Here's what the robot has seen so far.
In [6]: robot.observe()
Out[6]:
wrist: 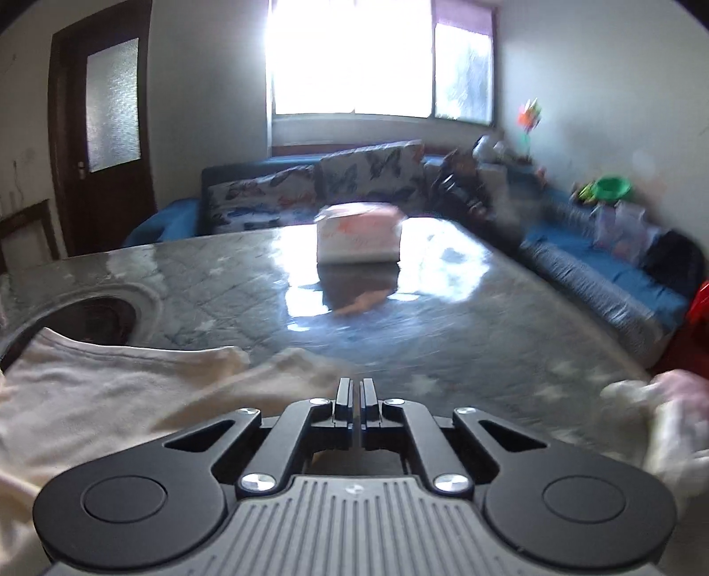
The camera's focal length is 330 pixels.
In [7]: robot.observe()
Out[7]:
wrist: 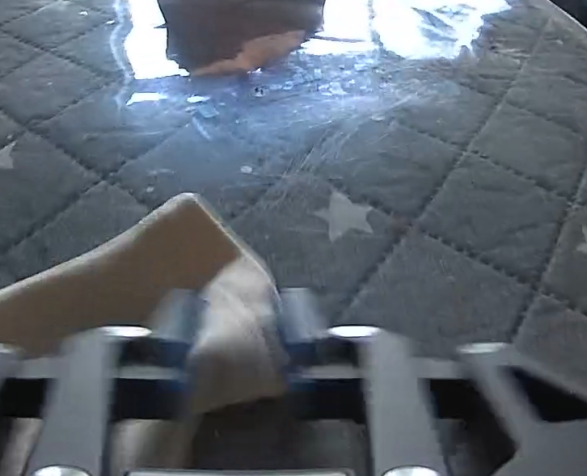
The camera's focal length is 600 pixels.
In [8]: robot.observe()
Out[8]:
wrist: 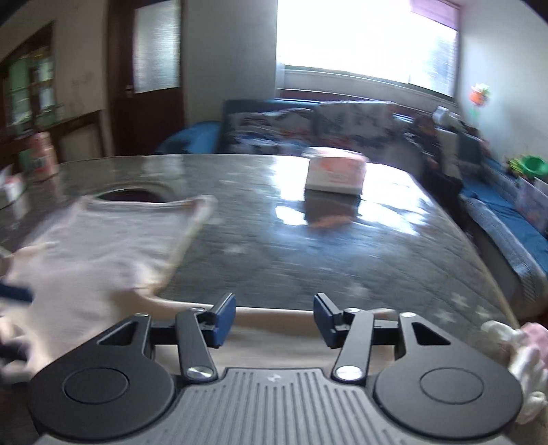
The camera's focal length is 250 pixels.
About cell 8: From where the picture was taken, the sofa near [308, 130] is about 1.71 m away.
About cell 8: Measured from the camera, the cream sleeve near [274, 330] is 0.20 m away.
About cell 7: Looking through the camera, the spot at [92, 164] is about 0.23 m away.
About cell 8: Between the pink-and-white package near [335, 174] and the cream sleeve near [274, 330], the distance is 0.30 m.
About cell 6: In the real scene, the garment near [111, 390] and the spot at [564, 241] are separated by 1.98 m, point to point.
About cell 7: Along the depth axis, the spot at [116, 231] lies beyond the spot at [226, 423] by 0.07 m.
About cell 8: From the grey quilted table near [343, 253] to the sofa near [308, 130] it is 1.63 m.
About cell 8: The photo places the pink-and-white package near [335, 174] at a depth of 0.42 m.
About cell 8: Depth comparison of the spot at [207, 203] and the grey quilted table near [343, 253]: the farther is the spot at [207, 203].
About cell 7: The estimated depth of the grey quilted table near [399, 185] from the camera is 0.23 m.
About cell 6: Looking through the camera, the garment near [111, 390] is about 0.20 m away.
